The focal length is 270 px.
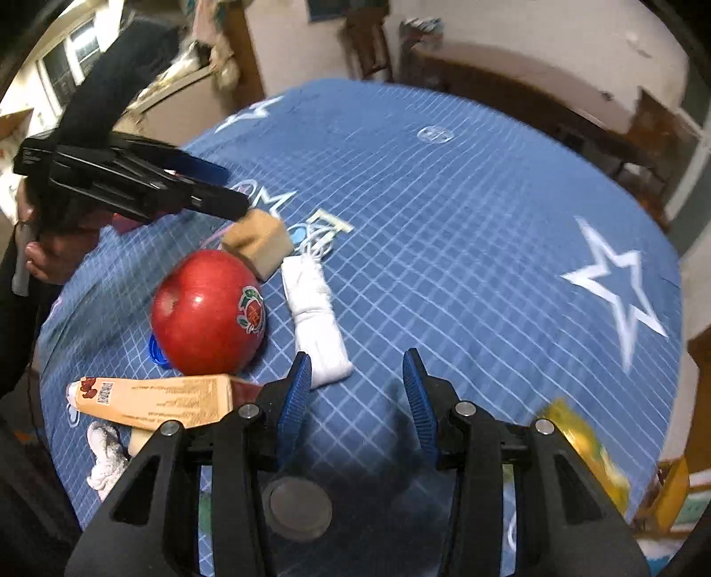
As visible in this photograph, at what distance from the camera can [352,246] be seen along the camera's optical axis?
7.85 inches

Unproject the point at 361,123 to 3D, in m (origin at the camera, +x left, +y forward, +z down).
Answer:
(-0.004, 0.309, -0.225)

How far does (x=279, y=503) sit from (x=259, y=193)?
259mm

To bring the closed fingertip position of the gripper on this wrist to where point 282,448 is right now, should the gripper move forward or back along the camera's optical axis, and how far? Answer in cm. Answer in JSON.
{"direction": "back", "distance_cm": 5.7}

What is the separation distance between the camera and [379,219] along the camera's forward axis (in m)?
0.212

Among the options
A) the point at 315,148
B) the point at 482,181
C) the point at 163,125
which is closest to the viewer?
the point at 482,181

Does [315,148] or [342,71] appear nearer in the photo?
[315,148]

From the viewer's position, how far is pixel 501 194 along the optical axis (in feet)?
0.722

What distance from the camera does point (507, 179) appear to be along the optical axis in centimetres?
23.1

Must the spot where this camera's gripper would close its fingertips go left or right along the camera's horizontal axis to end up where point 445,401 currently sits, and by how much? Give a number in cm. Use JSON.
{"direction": "right", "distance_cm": 2.8}

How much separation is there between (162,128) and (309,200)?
4.947 feet

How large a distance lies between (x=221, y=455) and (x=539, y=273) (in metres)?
0.219

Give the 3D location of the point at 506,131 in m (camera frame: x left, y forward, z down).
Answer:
(-0.197, 0.278, -0.218)

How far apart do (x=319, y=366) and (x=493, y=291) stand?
124mm

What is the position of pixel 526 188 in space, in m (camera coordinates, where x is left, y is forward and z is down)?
(-0.170, 0.224, -0.107)

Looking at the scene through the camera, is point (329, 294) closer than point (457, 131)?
Yes

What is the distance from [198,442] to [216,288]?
0.078m

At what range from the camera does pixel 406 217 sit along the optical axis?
0.211 meters

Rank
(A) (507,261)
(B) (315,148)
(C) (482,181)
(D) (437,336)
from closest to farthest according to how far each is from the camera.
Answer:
1. (D) (437,336)
2. (A) (507,261)
3. (C) (482,181)
4. (B) (315,148)

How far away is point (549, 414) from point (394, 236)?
0.537 feet

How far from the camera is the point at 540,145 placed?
0.854ft

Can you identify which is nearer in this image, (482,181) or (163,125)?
(482,181)

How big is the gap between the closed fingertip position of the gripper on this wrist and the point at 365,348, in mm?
31

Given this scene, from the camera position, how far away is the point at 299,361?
111 millimetres

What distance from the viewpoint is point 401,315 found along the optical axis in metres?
0.169

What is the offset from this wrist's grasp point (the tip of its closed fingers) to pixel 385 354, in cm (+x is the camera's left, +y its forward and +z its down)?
(-1.4, 2.8, -0.1)

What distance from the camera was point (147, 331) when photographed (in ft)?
0.583
